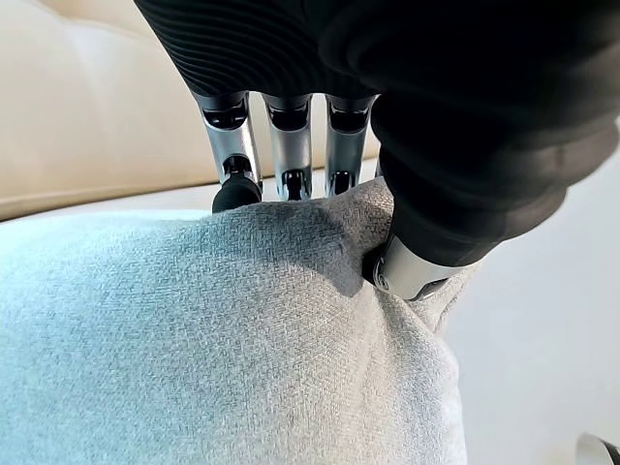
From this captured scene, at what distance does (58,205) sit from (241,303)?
360mm

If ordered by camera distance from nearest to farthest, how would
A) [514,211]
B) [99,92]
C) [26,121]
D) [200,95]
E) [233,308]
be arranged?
[514,211] < [233,308] < [200,95] < [26,121] < [99,92]

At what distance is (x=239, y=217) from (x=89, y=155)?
1.231 feet

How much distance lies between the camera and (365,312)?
4.02 inches

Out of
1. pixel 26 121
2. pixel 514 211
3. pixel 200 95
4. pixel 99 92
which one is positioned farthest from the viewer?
pixel 99 92

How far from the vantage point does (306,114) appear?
0.132 m

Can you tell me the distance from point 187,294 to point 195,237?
0.052 feet

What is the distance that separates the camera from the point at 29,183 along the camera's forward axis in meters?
0.299

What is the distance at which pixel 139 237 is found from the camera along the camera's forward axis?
86 mm

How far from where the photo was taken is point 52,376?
0.088 m

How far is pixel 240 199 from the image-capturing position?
132mm

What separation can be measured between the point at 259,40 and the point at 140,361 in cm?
9.0

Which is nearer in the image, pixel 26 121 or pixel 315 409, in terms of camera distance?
pixel 315 409

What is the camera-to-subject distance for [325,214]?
0.090m

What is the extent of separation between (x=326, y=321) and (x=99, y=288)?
2.60 inches

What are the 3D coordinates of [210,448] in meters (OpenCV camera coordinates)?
(-0.031, 0.059, 0.089)

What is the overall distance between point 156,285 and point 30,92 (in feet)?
1.187

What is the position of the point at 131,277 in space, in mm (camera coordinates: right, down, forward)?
(-53, 8, 86)

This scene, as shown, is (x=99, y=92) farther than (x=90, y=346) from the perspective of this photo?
Yes

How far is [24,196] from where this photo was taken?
0.297m

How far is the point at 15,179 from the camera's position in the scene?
28.9cm

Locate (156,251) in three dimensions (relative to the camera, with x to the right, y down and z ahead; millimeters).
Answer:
(-45, 1, 84)

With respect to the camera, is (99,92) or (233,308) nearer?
(233,308)
